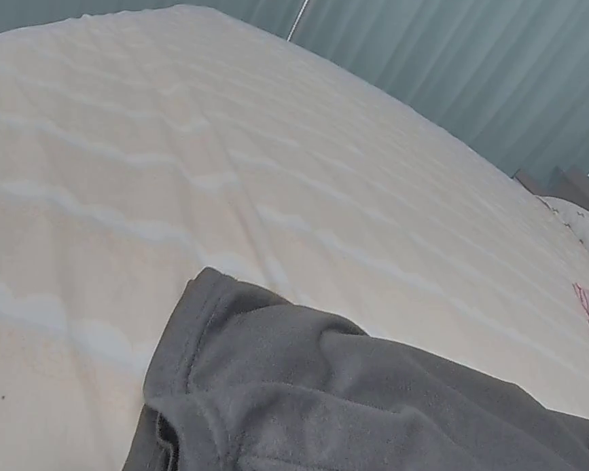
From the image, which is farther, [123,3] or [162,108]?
[123,3]

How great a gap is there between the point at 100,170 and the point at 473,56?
1.700 m

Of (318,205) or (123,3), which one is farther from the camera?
(123,3)

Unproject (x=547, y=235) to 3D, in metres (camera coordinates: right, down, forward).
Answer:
(0.701, -0.028, 0.885)

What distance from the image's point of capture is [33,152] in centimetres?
20.5

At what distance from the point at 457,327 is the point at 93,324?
0.903ft

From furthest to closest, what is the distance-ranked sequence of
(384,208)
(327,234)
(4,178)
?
1. (384,208)
2. (327,234)
3. (4,178)

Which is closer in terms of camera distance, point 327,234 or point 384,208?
point 327,234

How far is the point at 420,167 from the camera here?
1.994 ft

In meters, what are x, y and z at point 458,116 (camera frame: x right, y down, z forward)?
(0.768, -0.577, 1.607)

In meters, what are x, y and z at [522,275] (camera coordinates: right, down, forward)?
(0.340, 0.046, 0.481)

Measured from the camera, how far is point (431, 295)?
0.299 metres

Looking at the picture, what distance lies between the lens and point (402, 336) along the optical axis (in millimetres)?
237

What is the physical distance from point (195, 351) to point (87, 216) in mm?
109

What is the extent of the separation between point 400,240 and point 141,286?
25.5cm

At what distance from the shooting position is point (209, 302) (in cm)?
15.1

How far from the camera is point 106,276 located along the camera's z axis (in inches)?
6.19

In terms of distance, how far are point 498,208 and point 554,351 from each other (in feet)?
1.458

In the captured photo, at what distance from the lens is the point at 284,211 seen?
0.280 m

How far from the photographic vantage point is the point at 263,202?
0.905ft

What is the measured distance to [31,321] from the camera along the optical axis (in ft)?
0.394

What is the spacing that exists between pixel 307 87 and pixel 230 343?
623 millimetres

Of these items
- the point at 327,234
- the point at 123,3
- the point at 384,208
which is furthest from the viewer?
the point at 123,3
